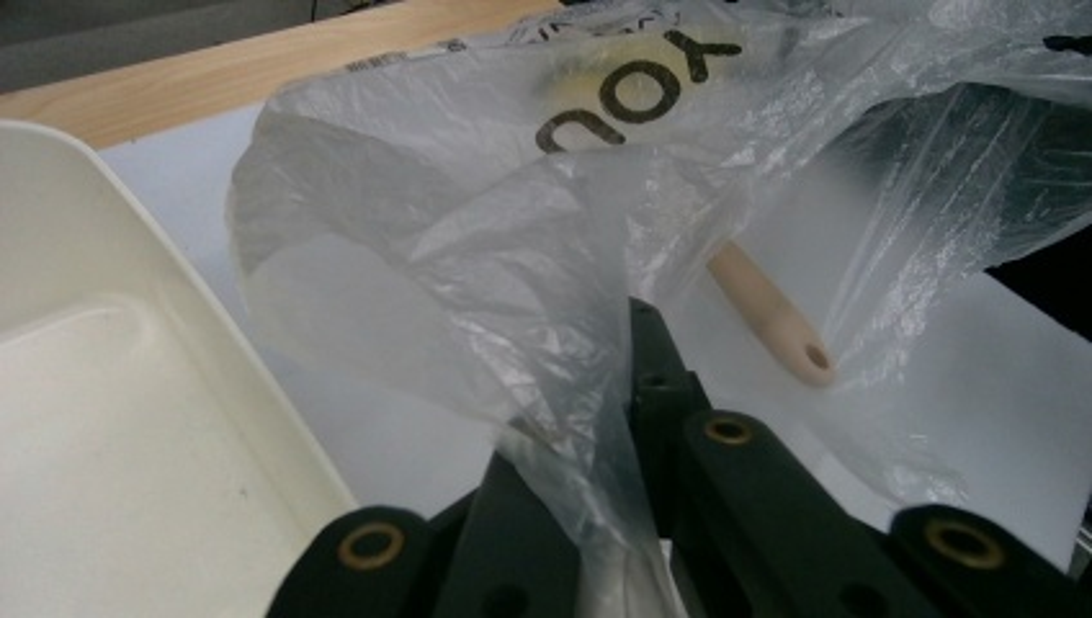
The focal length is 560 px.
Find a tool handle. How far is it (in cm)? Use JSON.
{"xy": [771, 320], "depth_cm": 31.9}
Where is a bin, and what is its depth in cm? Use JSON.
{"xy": [114, 436], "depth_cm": 22.1}
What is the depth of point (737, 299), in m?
0.328
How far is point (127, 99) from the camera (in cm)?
35.4
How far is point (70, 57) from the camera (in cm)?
116.2
